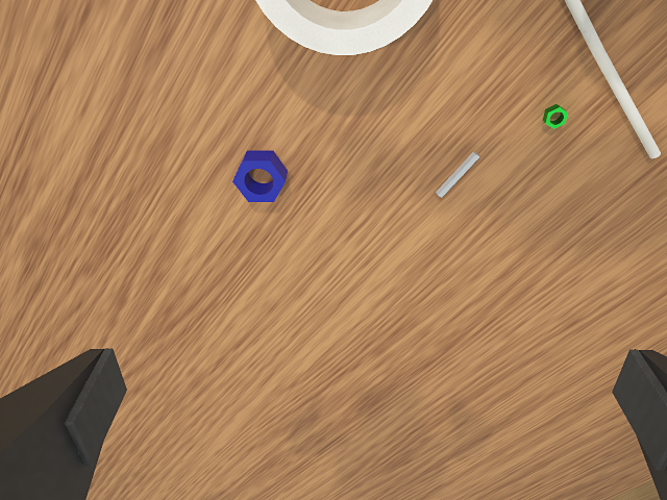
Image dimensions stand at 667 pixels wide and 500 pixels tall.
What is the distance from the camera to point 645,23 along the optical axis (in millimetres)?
304

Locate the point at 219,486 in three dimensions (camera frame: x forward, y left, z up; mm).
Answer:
(617, 138, -287)

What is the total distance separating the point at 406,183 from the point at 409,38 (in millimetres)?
101

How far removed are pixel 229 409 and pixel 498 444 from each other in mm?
291

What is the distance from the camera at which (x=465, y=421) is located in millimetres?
530

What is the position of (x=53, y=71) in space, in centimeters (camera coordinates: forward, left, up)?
(33.0, 18.1, 11.6)

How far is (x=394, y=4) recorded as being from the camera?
0.265m

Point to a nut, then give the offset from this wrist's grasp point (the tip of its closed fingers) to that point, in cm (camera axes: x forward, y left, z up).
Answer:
[254,186], offset (25.5, 6.4, 7.2)

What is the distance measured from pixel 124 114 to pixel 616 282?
39.9 centimetres

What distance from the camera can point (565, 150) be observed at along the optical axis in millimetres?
352

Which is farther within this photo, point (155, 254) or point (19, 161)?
point (155, 254)

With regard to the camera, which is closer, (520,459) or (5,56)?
(5,56)

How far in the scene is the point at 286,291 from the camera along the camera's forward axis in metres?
0.433

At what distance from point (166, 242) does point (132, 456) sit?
1.039 ft

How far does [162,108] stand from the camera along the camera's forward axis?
0.343 meters

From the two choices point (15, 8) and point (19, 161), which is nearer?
point (15, 8)

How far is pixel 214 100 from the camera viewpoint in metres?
0.338

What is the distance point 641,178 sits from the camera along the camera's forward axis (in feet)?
1.191
